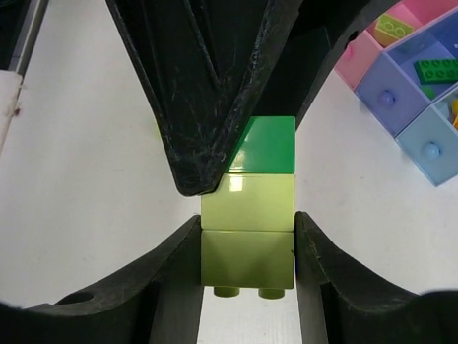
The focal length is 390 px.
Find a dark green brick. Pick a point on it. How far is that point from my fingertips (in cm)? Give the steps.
Where the fingertips would meet: pixel (251, 223), depth ≈ 14.9 cm
Dark green brick: pixel (436, 71), depth ≈ 49.0 cm
Forward = object depth - fingertip depth = 49.0 - 14.9 = 34.1 cm
Right of the fingertips ≈ 22.3 cm
Down from the fingertips ≈ -14.8 cm
Distance = √(forward² + right² + down²) = √(34.1² + 22.3² + (-14.8)²) = 43.3 cm
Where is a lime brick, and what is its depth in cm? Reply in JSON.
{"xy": [247, 260], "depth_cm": 13.0}
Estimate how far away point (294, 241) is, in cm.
13.1
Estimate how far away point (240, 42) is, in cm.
11.6
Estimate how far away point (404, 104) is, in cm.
41.5
